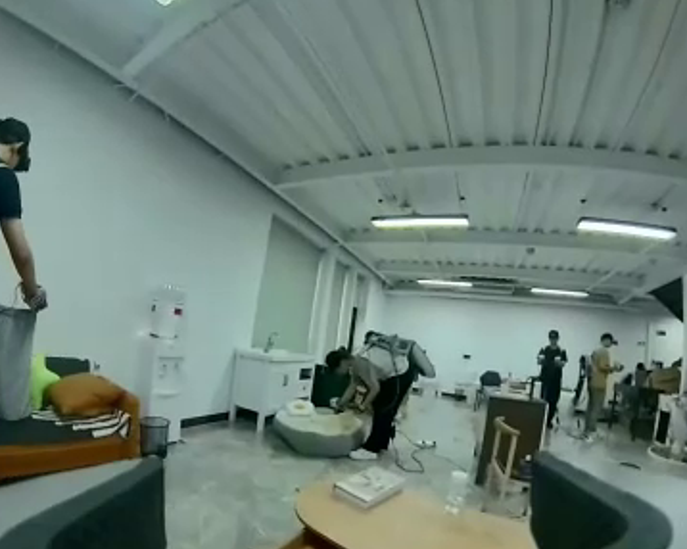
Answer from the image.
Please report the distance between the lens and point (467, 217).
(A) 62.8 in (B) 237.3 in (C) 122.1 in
C
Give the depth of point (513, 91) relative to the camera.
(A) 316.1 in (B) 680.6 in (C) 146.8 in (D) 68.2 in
D
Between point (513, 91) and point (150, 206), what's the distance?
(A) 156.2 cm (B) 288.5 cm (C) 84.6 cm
B
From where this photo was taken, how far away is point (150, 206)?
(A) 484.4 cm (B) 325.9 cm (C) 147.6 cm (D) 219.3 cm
D
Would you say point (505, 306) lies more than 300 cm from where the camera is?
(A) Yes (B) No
A
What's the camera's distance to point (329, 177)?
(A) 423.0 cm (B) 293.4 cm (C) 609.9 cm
B
